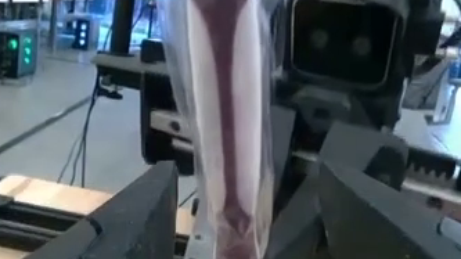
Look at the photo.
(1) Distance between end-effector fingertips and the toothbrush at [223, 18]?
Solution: approx. 4.0 cm
